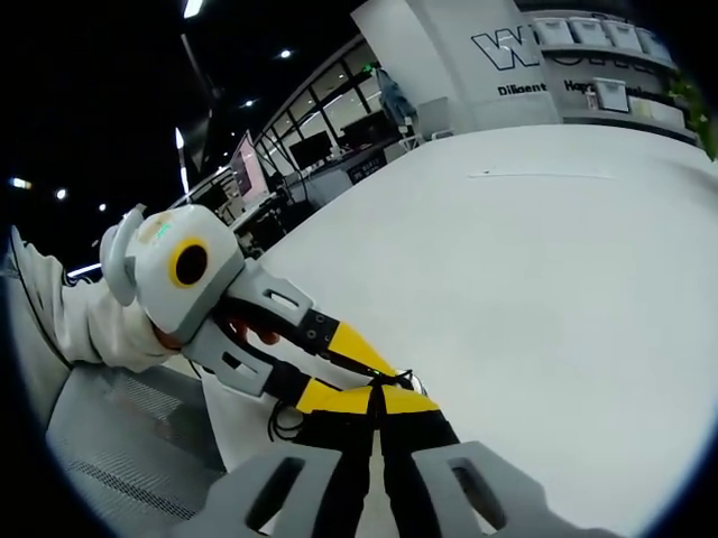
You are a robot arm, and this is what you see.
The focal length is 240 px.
The distance from the camera to the spot at pixel (356,360) is 13.5 cm.
Measured from the camera, the spot at pixel (537,387) is 10.5 cm away.
From the viewpoint, the spot at pixel (230,151) is farther than the spot at pixel (476,109) by approximately 353.9 cm.
Along the optical axis, the spot at pixel (430,157) is offset behind the spot at pixel (561,204) by 44.9 cm.
The distance between the camera and the spot at pixel (450,201) comes out to 35.1 cm.
Straight-line distance, the spot at pixel (450,201) to the spot at pixel (561,204): 17.7 cm.
